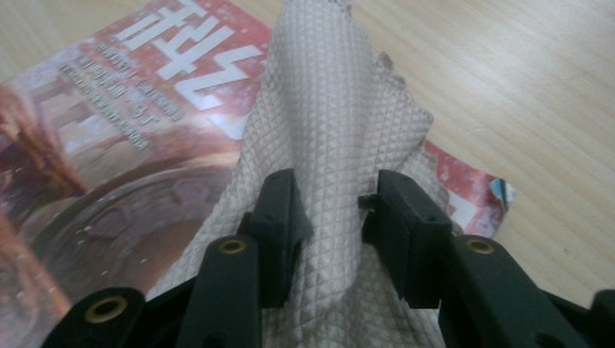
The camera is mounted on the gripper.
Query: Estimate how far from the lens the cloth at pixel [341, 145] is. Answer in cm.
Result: 8.9 cm
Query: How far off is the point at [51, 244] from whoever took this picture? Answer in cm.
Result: 10.5 cm
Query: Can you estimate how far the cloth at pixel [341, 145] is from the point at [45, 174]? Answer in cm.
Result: 11.0 cm
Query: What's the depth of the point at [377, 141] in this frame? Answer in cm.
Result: 10.5 cm
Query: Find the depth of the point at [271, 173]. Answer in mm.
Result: 94 mm
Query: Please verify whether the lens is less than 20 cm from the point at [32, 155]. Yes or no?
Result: yes
